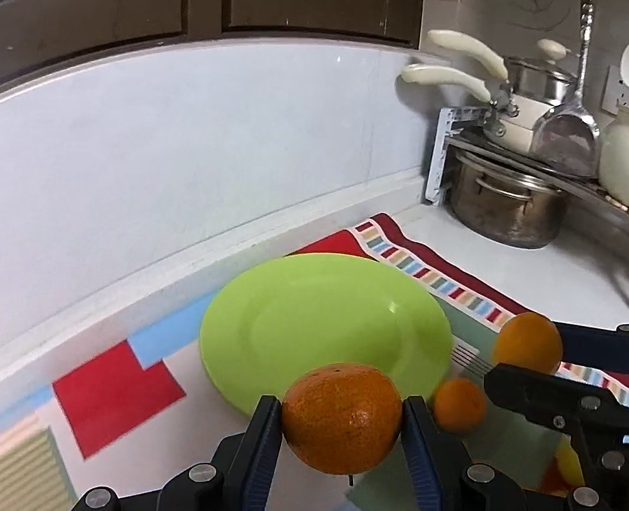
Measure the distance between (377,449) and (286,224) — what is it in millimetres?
333

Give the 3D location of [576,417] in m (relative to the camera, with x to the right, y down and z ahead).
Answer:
(0.081, 0.047, 0.082)

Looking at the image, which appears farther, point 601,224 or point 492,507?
point 601,224

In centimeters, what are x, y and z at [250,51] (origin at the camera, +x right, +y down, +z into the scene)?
(-6.0, -19.0, 29.3)

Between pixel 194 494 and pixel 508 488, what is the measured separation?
7.1cm

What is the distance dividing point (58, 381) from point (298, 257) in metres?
0.28

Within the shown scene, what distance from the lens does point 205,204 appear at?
1.103ft

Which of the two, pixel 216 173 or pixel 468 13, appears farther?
pixel 468 13

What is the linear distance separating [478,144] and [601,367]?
42.4 cm

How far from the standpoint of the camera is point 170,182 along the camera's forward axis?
11.80 inches

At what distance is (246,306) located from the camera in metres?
0.34

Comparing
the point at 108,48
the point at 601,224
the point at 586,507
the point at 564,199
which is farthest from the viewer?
the point at 601,224

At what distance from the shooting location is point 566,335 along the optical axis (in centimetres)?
13.2

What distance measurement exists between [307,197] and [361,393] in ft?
1.13

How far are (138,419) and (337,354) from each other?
17.7cm

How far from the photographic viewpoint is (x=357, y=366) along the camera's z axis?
4.50 inches

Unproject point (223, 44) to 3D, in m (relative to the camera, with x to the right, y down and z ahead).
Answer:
(-0.082, -0.189, 0.275)

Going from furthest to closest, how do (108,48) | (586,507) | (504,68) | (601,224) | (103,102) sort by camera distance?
(601,224)
(504,68)
(108,48)
(103,102)
(586,507)

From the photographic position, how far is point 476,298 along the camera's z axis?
1.239 ft

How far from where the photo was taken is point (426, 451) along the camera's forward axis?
8.2 centimetres

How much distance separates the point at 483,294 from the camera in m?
0.39

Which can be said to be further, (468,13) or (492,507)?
(468,13)

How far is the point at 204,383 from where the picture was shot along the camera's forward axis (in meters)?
0.28
